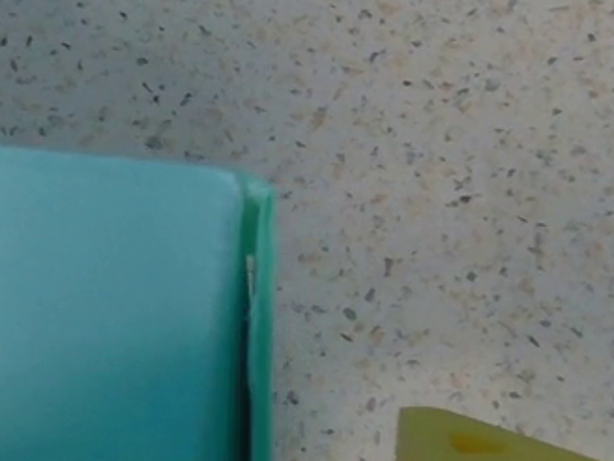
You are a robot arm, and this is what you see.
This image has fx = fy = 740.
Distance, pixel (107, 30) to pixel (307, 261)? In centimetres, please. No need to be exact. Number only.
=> 8
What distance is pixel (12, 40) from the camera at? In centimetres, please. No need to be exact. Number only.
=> 19
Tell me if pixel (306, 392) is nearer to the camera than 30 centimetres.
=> Yep.
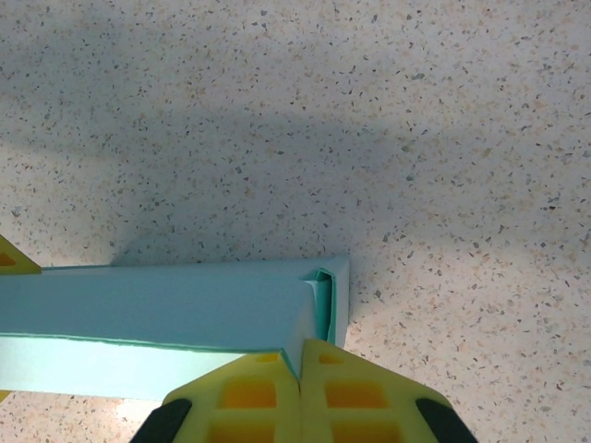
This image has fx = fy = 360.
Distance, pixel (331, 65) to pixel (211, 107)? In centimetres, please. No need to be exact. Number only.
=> 8
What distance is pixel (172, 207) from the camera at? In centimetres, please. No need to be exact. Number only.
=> 23
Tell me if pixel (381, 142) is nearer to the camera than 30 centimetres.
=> Yep.
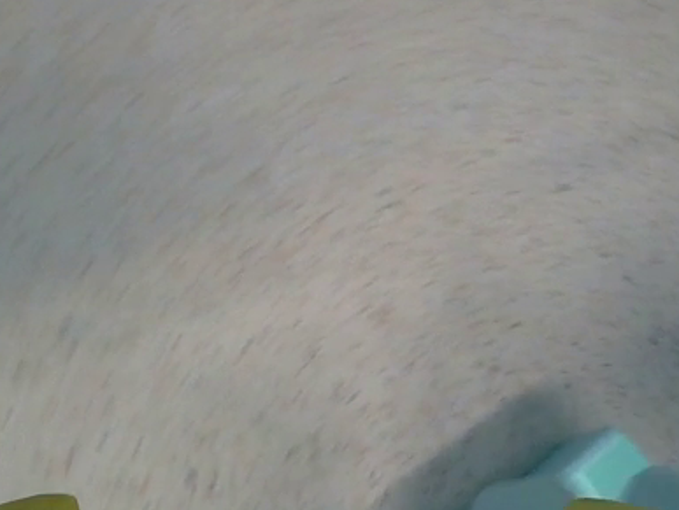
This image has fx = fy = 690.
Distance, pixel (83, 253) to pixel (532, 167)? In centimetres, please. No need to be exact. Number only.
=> 25
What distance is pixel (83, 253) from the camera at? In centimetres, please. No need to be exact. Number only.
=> 30
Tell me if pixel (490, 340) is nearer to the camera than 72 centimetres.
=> Yep.
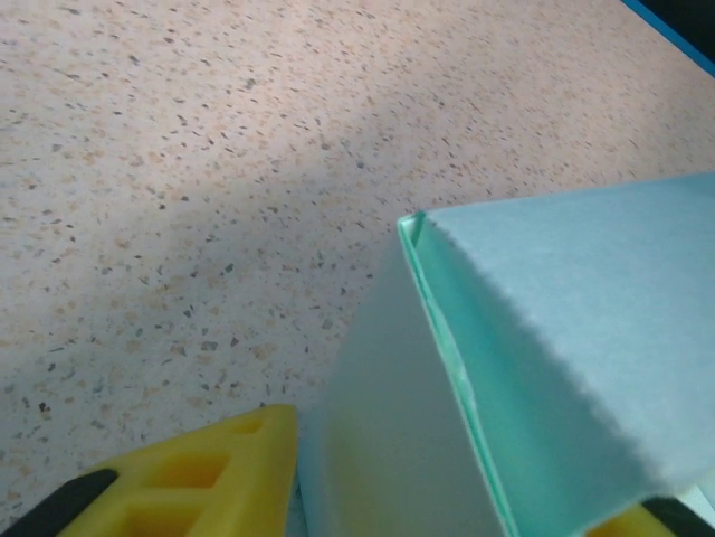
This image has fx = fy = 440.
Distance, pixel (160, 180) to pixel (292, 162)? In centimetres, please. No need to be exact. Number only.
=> 5
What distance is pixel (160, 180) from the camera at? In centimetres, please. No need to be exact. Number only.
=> 16
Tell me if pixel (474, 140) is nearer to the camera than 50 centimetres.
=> Yep.
